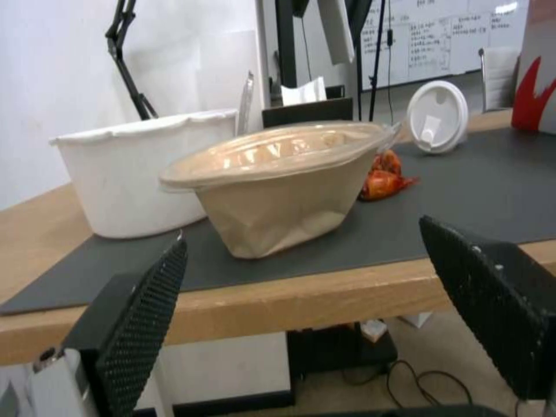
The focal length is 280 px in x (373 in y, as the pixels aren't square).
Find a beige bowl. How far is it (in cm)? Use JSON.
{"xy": [278, 179], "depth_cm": 19.6}
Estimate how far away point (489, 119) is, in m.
0.696
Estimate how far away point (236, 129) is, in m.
0.355
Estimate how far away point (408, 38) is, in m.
2.348
